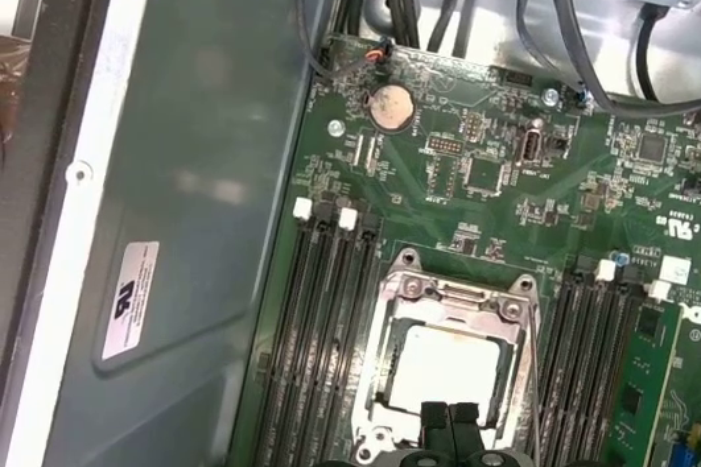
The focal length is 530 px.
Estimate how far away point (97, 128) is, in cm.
9.7
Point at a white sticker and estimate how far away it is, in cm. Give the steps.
Position in the image: (127, 313)
Opposite edges: (119, 354), (142, 243)
Size in the image = sqrt((142 - 119)**2 + (354 - 243)**2) = 113 px
Physical size ~ 3.0 cm
Distance = focal length * physical size / size in the image = 530 * 3.0 / 113 = 14.1 cm
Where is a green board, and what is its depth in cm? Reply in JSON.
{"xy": [489, 218], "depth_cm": 24.4}
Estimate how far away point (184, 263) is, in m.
0.163
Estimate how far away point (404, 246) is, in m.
0.244
